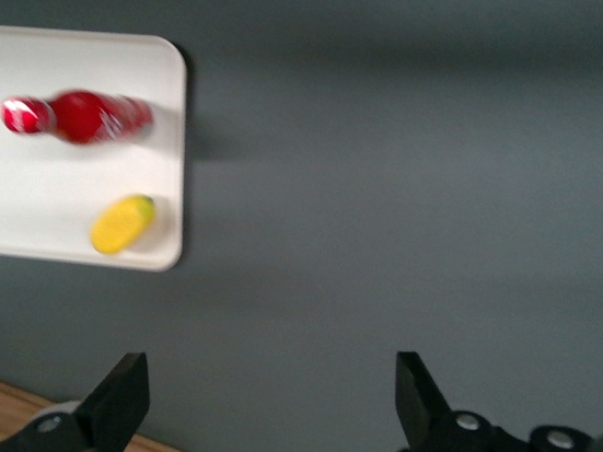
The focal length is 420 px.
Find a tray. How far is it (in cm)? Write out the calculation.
Location: (20, 195)
Opposite edges: (51, 258), (67, 30)
Span in pixels = √((67 − 51)² + (258 − 30)²) = 229 px
Actual span ≈ 26.9 cm
Depth = focal length × actual span ÷ span in pixels = 420 × 26.9 ÷ 229 = 49.3 cm
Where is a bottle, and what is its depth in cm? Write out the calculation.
Location: (81, 116)
Opposite edges: (76, 90), (76, 143)
Span in pixels = 143 − 90 = 53 px
Actual span ≈ 4.5 cm
Depth = focal length × actual span ÷ span in pixels = 420 × 4.5 ÷ 53 = 35.7 cm
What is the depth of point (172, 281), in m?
0.515
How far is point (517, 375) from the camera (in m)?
0.514
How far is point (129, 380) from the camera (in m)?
0.127
